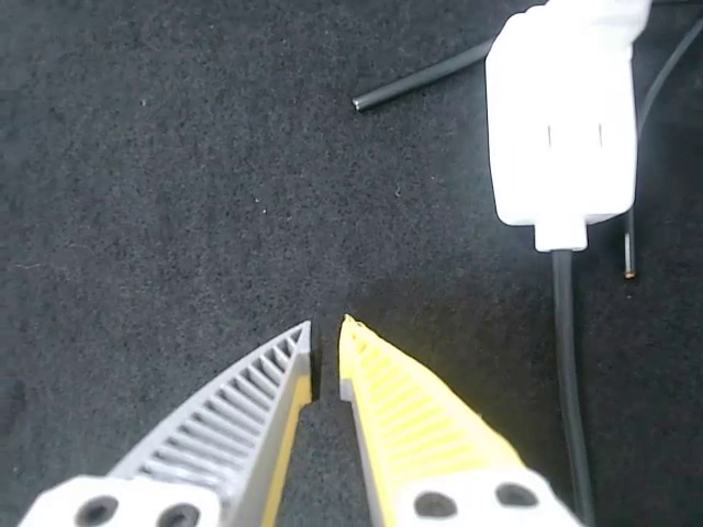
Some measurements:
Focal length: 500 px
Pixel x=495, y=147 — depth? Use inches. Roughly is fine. 5in.
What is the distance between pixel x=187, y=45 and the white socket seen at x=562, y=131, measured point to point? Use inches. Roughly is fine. 5in.
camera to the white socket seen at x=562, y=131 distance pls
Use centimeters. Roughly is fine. 11cm.
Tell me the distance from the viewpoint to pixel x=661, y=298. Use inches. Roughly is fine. 5in.
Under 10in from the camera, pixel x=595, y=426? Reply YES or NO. YES.
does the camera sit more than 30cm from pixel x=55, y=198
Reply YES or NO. NO.
